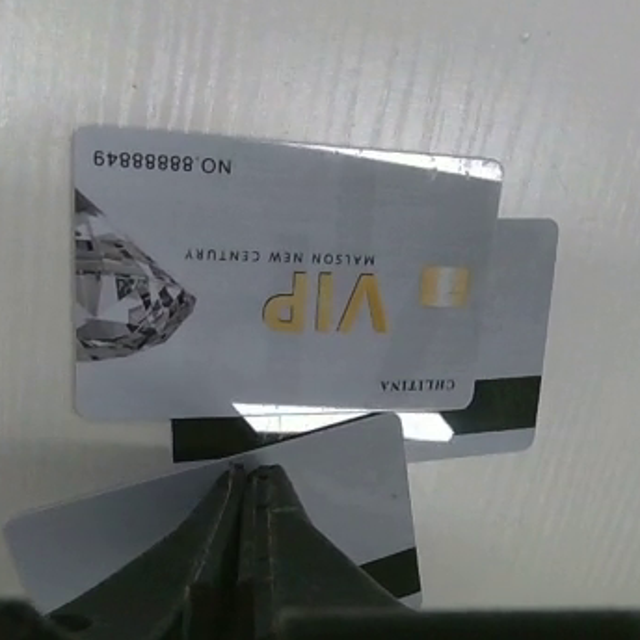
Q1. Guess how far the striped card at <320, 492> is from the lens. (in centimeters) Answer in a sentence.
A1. The camera is separated from the striped card at <320, 492> by 15.8 centimeters.

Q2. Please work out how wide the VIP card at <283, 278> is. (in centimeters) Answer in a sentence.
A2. The real-world width of the VIP card at <283, 278> is close to 5.1 centimeters.

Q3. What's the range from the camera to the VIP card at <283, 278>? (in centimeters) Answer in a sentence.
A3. The VIP card at <283, 278> has a depth from the camera of 14.2 centimeters.

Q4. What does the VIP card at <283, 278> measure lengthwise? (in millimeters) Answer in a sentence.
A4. The real-world length of the VIP card at <283, 278> comes to approximately 85 millimeters.

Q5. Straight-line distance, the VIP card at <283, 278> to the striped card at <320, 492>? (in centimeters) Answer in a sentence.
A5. Taking depth into account, the VIP card at <283, 278> and the striped card at <320, 492> are 4.7 centimeters apart.

